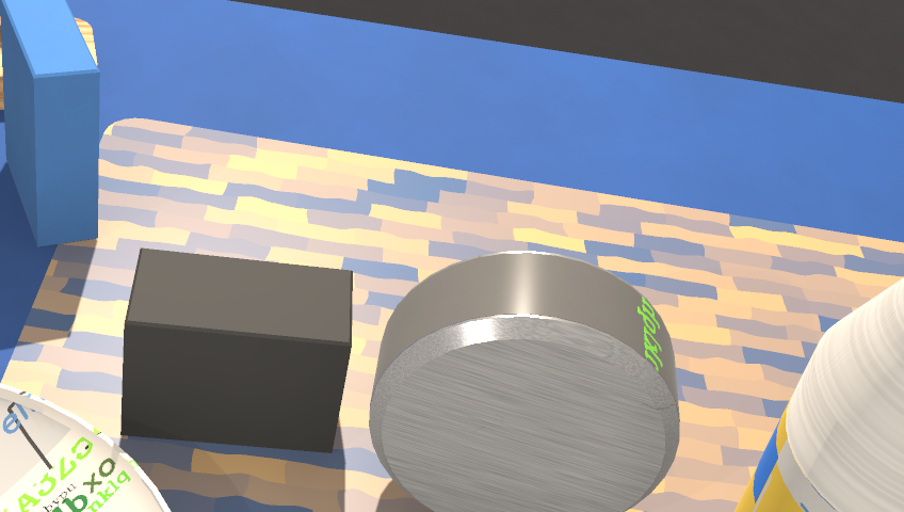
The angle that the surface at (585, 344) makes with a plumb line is 43°.
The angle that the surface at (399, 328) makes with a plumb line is 24°.
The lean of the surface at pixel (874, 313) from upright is 23°.
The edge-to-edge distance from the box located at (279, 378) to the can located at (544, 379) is 0.008 metres.
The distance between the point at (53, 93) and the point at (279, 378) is 0.118 metres.
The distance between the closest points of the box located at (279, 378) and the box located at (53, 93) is 0.060 metres.
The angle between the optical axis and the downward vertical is 51°.
